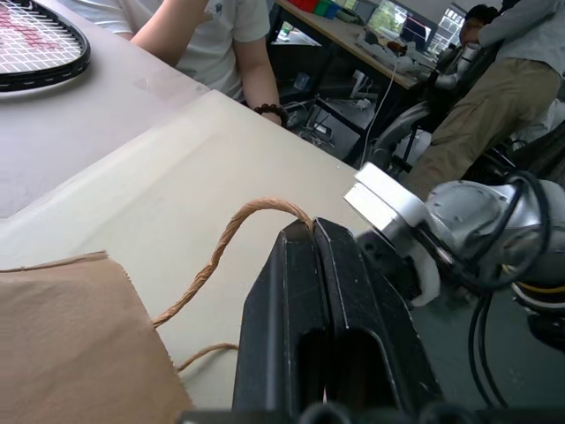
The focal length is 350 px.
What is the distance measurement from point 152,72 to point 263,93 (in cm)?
34.7

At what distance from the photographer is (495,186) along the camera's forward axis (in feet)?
0.87

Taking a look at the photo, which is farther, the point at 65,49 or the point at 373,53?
the point at 373,53

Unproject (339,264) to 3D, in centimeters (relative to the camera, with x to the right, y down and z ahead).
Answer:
(1.2, 1.1, 7.1)

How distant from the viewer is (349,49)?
4.192 feet

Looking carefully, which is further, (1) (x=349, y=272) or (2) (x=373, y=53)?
(2) (x=373, y=53)

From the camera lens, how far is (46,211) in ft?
0.89

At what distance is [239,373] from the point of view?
61 mm

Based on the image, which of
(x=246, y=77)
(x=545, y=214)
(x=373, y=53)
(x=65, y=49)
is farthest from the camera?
(x=373, y=53)

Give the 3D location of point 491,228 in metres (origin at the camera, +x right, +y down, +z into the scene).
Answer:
(0.143, 0.011, 0.236)

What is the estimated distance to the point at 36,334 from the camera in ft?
0.39

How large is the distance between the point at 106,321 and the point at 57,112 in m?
0.31

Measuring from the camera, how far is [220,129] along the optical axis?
1.563 ft

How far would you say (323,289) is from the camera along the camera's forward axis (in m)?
0.07

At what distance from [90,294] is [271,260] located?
0.328 feet

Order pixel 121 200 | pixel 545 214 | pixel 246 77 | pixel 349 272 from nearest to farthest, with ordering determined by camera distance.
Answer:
pixel 349 272, pixel 545 214, pixel 121 200, pixel 246 77

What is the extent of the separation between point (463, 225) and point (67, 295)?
23.2cm

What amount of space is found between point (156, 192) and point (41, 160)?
0.10 m

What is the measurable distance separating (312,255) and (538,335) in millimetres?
312

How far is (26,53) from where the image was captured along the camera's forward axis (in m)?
0.38

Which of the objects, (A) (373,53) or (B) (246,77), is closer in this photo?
(B) (246,77)

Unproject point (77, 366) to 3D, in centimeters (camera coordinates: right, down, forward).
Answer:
(-7.3, 5.5, 12.2)

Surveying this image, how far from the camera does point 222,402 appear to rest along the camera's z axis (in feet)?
0.76
